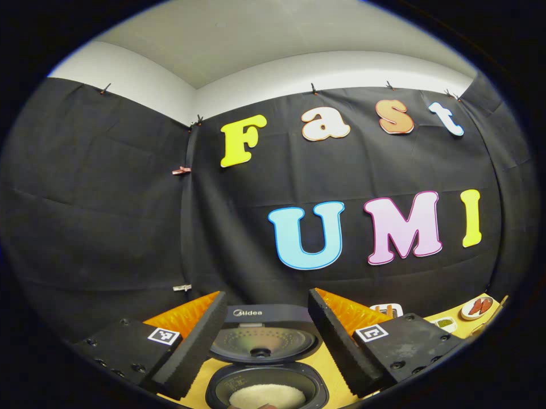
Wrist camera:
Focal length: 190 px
* **nearest pick (pixel (129, 278), pixel (228, 187)):** pixel (129, 278)
* **pixel (228, 187) to pixel (238, 117) dist (millimeters):** 556
* **sensor-to-pixel (231, 94) distance (millimeters):** 1228
* **lens-to-pixel (238, 117) distance (millimeters):** 1049
* **farther from viewpoint pixel (217, 128) vs pixel (291, 264):** pixel (217, 128)
* **pixel (240, 75) distance from pixel (231, 94) (millimeters):** 353
* **pixel (240, 75) distance to camera (millimeters):** 1287
